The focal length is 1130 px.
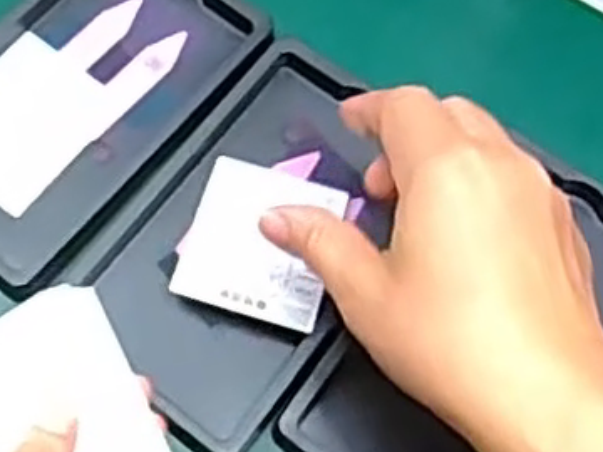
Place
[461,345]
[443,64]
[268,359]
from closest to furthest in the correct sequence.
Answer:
1. [461,345]
2. [268,359]
3. [443,64]

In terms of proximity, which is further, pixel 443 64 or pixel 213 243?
pixel 443 64

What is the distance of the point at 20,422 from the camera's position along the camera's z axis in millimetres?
372

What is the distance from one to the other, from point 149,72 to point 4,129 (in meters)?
0.067

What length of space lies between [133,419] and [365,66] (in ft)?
0.638

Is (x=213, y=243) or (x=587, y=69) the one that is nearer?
(x=213, y=243)

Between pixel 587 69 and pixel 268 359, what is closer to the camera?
pixel 268 359

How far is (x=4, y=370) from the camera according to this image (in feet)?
1.214

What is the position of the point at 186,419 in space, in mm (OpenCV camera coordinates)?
(-42, 70, 412)

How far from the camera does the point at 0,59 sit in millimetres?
471

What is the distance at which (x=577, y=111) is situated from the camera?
0.504m

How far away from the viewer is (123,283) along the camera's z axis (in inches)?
17.18

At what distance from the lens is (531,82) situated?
50.8 centimetres

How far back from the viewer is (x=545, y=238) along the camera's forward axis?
1.168ft

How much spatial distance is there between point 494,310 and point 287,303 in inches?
4.46

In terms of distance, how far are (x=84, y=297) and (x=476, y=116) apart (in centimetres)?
14.6

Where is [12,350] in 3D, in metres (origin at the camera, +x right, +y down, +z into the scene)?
(-0.096, 0.042, 0.372)

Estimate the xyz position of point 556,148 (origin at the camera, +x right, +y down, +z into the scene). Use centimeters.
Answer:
(10.8, -3.4, 49.5)

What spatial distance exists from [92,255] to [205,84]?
0.297ft

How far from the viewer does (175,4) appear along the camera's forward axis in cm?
49.0

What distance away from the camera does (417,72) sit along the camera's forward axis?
50.4 centimetres

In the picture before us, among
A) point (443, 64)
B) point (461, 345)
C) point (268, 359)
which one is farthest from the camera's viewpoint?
point (443, 64)
